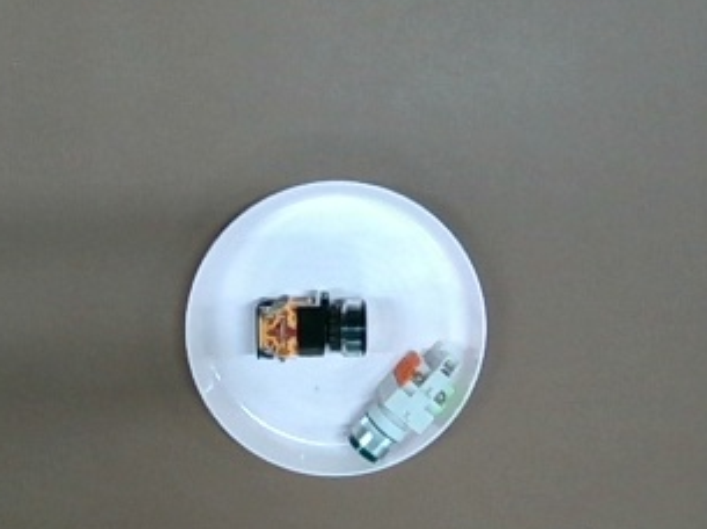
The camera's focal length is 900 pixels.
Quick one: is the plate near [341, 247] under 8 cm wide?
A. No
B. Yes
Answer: A
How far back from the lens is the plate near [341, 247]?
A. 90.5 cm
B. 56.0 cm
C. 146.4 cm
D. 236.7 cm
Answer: B
